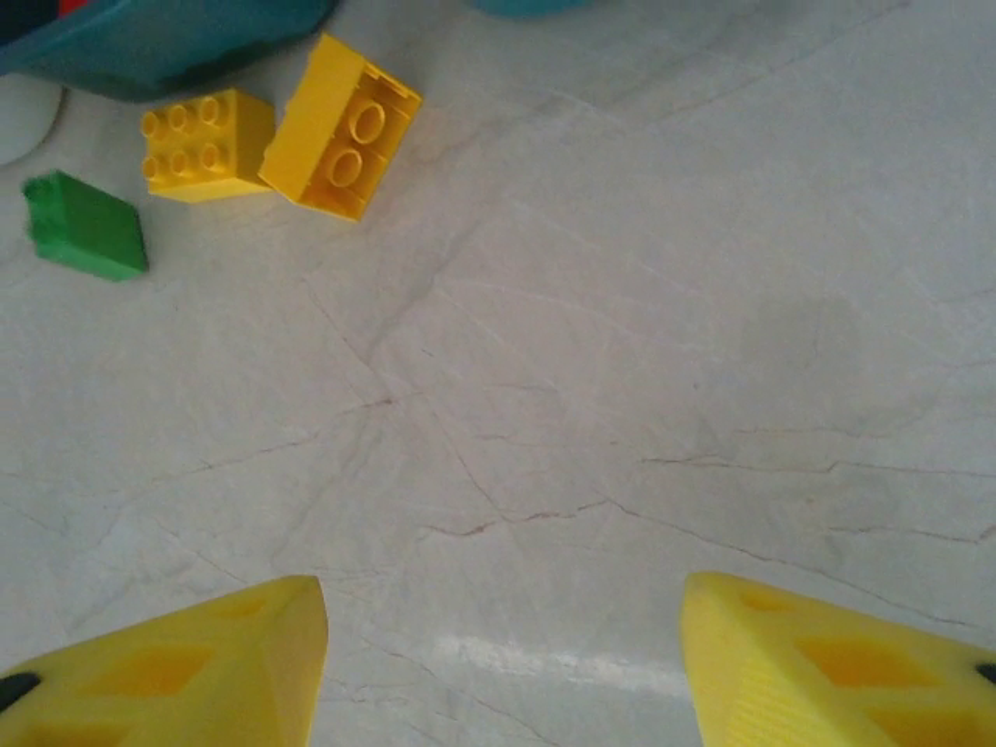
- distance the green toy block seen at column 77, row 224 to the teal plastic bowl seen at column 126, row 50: 0.074 meters
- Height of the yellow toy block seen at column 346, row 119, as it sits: 0.032 meters
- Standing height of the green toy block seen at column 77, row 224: 0.040 meters
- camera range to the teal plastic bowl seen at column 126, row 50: 0.195 meters
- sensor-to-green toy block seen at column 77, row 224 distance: 0.234 meters
